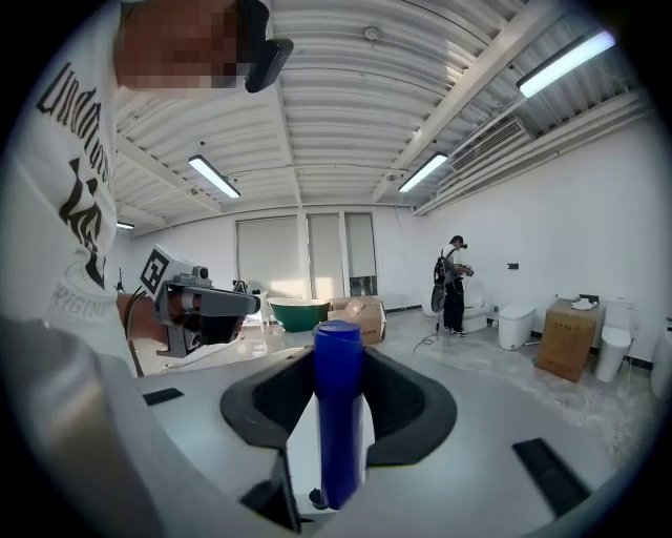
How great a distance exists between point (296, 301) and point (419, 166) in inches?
139.42

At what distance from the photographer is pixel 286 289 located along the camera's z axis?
364.4 cm

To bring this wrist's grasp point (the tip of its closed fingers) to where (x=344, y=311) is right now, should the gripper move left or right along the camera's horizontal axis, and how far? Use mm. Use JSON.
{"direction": "right", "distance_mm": 111}

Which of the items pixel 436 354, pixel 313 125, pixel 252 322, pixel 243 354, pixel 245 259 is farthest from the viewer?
pixel 245 259

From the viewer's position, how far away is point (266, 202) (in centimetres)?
328.7

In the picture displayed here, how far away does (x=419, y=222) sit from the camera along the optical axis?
395.5 centimetres

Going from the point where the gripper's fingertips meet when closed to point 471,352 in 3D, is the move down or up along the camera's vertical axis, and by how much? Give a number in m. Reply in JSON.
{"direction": "down", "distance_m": 1.037}

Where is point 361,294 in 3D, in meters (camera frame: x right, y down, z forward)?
(0.577, 0.622, 3.946)

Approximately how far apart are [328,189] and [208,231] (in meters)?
3.16

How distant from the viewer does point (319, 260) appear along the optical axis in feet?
12.37

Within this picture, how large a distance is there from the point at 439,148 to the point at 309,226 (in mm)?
3044

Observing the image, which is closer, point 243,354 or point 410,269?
point 243,354

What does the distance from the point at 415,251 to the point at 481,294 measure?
2.04 metres

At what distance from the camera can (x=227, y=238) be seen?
3.39 m

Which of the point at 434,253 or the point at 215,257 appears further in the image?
the point at 434,253

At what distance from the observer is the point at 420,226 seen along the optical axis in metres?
3.96

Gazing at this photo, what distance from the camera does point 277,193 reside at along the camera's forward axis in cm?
312.6

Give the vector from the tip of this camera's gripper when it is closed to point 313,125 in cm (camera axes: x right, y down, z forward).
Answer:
(-29.5, -177.3, 138.8)

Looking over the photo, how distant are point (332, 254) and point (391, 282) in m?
1.63

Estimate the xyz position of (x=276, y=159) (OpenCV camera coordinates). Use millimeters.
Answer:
(-940, -1679, 2031)

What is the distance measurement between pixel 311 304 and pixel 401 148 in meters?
3.12

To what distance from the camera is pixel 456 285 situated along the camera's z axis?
216.1 cm

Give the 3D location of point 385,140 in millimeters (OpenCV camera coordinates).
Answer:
(651, -1796, 1792)

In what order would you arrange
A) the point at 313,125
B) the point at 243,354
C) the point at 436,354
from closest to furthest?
the point at 313,125 → the point at 436,354 → the point at 243,354

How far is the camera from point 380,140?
1.79 metres

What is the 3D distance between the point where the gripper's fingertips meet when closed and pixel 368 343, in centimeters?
251.8
